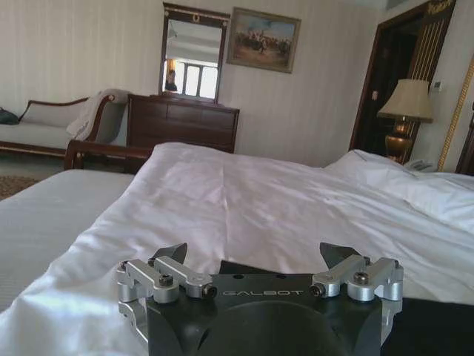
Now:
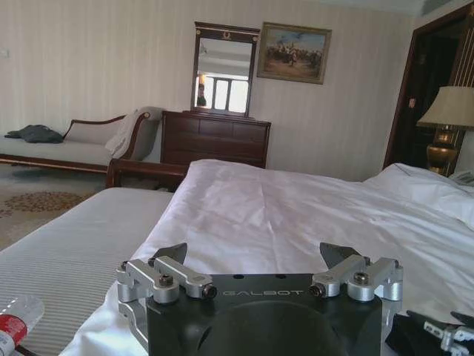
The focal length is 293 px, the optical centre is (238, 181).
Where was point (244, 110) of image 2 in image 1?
[213, 97]
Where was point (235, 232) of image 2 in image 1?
[190, 207]
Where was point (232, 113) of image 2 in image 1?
[201, 99]
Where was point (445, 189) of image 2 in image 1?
[395, 173]
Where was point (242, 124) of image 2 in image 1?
[211, 110]
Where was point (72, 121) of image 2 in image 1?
[30, 102]
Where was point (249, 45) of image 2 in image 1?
[219, 30]
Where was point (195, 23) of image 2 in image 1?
[164, 4]
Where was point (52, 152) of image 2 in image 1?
[7, 134]
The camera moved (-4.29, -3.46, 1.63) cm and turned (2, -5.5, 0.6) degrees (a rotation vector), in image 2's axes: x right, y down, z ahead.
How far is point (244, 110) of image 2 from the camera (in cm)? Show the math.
In image 1: (213, 97)
Lens distortion: small
Without the rotation = (213, 97) rotated by (-2, 5.5, -0.6) degrees = (240, 108)
Shift in x = 240 - 244 = -4 px, too small to triangulate
Depth by eye ≈ 347.6 cm
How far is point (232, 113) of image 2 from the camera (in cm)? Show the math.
In image 1: (201, 99)
Lens distortion: small
Without the rotation = (201, 99) rotated by (-2, 5.5, -0.6) degrees = (229, 111)
Shift in x = 229 - 232 = -3 px, too small to triangulate
Depth by eye ≈ 350.3 cm
